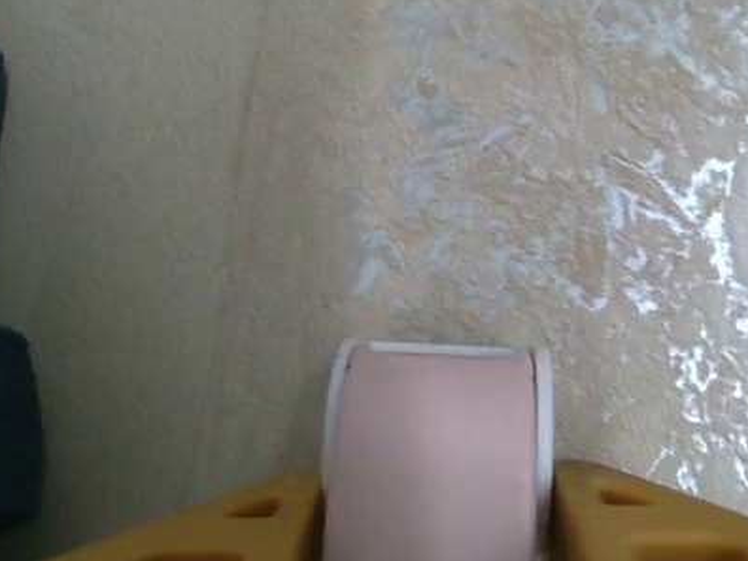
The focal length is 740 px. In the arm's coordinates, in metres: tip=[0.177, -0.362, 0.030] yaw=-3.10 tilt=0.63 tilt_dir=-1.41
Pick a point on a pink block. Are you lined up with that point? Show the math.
Pink block: pixel (435, 441)
Spot straight below the gripper: (433, 496)
Offset right in the image ≈ 0.001 m
Offset up in the image ≈ 0.008 m
Image right, in the arm's axes = (cos(yaw), sin(yaw)) = (cos(-3.10), sin(-3.10)) = (-0.999, -0.042)
Image up, in the arm's axes = (-sin(yaw), cos(yaw)) = (0.042, -0.999)
Move = offset right × image right + offset up × image up = 0.001 × (-0.999, -0.042) + 0.008 × (0.042, -0.999) = (-0.001, -0.008) m
Goal = tip + move = (0.177, -0.362) + (-0.001, -0.008) = (0.176, -0.370) m
Length of the move = √((-0.001)² + (-0.008)²) = 0.008 m
Lined up (within 0.02 m)? 0.008 < 0.02, so yes
